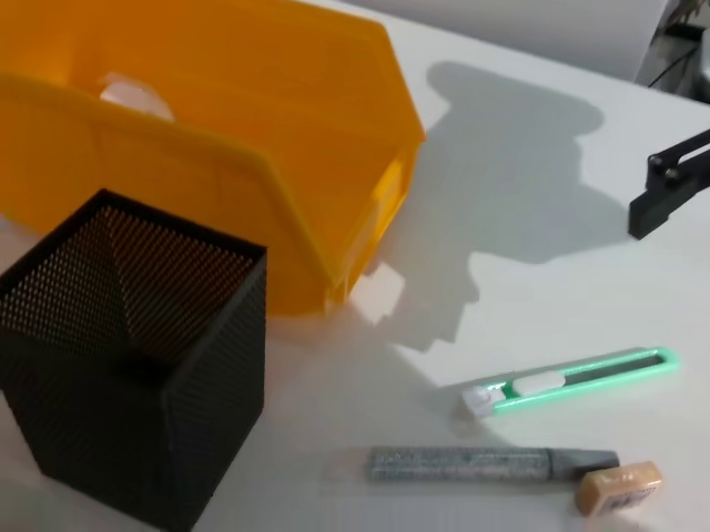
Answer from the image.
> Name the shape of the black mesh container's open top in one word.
Square
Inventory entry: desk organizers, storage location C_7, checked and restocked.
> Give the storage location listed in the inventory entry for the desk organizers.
The desk organizers are listed at storage location C_7.
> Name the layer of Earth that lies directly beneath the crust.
The mantle
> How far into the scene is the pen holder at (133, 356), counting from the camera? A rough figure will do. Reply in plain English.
Depth: 13 in.
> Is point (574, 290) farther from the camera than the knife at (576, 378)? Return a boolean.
True
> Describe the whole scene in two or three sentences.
A white surface holds a yellow-orange plastic bin and a black mesh container on the left. A green utility knife, a gray marker-like tube and a small tan block lie on the right. A large shadow falls across the surface, and part of a black gripper shows at the right edge.
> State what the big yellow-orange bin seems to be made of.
It seems to be made of plastic.
